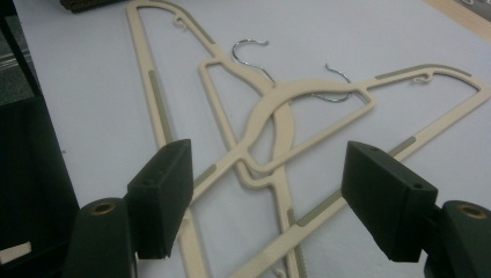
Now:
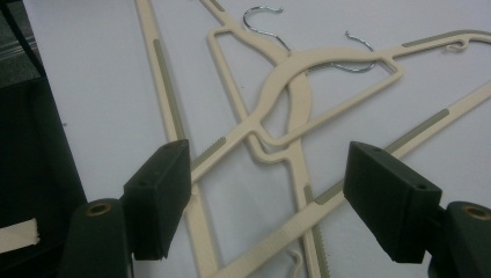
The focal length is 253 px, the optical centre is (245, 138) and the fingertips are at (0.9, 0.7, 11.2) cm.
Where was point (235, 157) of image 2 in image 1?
[225, 183]
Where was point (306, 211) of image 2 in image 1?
[289, 232]
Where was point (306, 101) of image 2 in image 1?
[289, 129]
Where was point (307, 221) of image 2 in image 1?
[290, 242]
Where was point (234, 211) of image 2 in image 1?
[224, 234]
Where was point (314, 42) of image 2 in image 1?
[297, 73]
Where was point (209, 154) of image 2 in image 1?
[200, 180]
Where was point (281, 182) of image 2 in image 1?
[267, 206]
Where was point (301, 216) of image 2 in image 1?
[285, 237]
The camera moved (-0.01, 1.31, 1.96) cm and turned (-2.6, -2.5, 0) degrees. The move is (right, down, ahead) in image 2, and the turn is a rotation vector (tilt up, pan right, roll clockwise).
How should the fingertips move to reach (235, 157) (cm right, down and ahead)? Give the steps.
Match in image 1: (225, 183)
Lens distortion: small
Without the rotation = (225, 183) rotated by (2.6, 2.5, 0) degrees = (236, 171)
Shift in y = 171 - 157 = 14 px
Pixels from centre = 171 - 138 = 33 px
Depth = (focal length * move down - pixels from centre * move ahead) / shift = (253 * 1.31 - 33 * 1.96) / 14 = (331.43 - 64.68) / 14 = 266.75 / 14 = 19.1 cm
Right of the camera = (x - centre x) * depth / focal length = (235 - 245) * 19.1 / 253 = -0.8 cm
Down from the camera = (y - centre y) * depth / focal length = (157 - 138) * 19.1 / 253 = 1.4 cm
From the fingertips = (right, down, depth) - fingertips = (-0.8, 1.4, 19.1) - (0.9, 0.7, 11.2) = (-1.7, 0.7, 7.9) cm
Between the fingers? no
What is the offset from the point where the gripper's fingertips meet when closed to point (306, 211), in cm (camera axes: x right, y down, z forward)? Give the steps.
Match in image 1: (289, 232)
Lens distortion: small
Without the rotation = (289, 232) rotated by (2.6, 2.5, 0) degrees = (300, 220)
Shift in y = 220 - 211 = 9 px, too small to triangulate
Depth: about 17.1 cm
Right of the camera = (x - centre x) * depth / focal length = (306 - 245) * 17.1 / 253 = 4.1 cm
Down from the camera = (y - centre y) * depth / focal length = (211 - 138) * 17.1 / 253 = 4.9 cm
From the fingertips = (right, down, depth) - fingertips = (4.1, 4.9, 17.1) - (0.9, 0.7, 11.2) = (3.2, 4.2, 5.9) cm
Between the fingers? no
